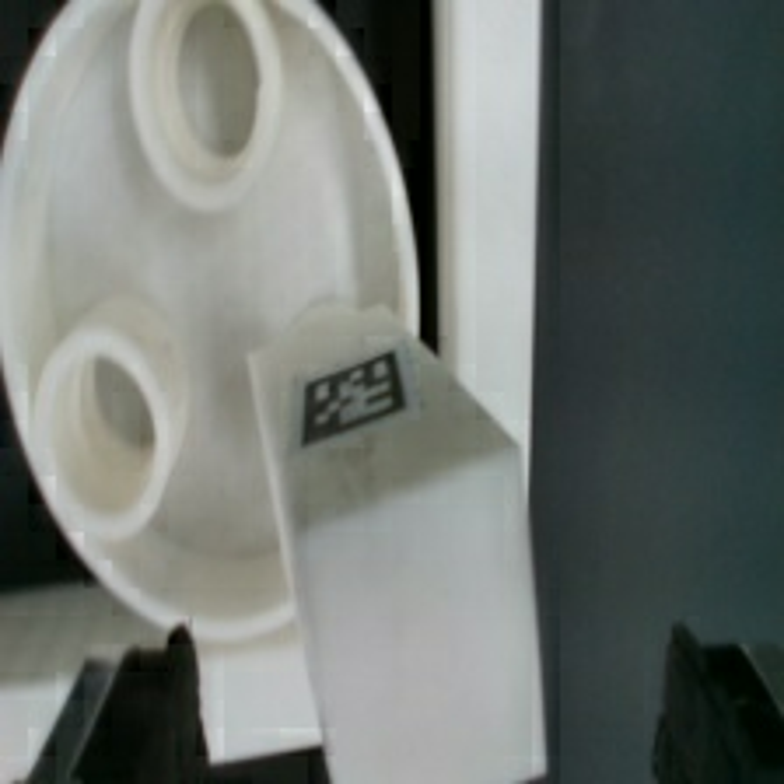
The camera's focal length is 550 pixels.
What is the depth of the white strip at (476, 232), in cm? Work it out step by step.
Physical size: about 2.3 cm
Opposite edges: (439, 232), (533, 232)
Apparent size = 533 - 439 = 94 px
Distance = focal length * physical size / apparent size = 550 * 2.3 / 94 = 13.5 cm
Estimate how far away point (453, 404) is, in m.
0.094
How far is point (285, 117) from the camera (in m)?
0.137
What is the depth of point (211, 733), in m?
0.156
